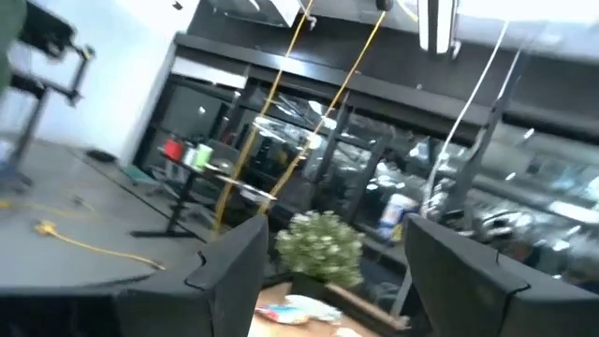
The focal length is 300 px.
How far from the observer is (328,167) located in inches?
147.68

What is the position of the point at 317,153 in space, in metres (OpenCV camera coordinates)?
(0.194, -0.235, 3.840)

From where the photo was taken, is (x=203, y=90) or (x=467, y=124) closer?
(x=467, y=124)

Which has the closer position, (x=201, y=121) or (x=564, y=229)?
(x=564, y=229)

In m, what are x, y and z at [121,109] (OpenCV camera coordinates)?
(-3.000, -1.021, 4.979)

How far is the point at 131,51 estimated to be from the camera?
473.7 cm

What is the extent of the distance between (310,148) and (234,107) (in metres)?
1.46

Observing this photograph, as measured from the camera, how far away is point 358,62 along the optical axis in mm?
3590

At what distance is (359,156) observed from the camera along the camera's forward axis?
3605 millimetres

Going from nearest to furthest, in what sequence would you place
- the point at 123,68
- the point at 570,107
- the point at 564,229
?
the point at 570,107
the point at 564,229
the point at 123,68

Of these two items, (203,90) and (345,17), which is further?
(203,90)

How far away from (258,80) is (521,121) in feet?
10.65

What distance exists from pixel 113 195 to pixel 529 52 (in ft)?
15.81

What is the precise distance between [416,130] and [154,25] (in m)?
4.38

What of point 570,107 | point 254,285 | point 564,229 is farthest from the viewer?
point 564,229

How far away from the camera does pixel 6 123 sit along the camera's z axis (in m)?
3.23

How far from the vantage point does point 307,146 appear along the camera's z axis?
387.8cm

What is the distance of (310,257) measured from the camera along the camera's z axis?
0.65 metres

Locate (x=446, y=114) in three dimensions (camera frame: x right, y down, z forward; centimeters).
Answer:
(146.8, -57.9, 306.4)

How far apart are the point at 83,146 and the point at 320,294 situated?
541.3 cm

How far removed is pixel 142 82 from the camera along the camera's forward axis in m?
5.05

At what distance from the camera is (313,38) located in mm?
3953

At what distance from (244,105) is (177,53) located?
5.979 feet
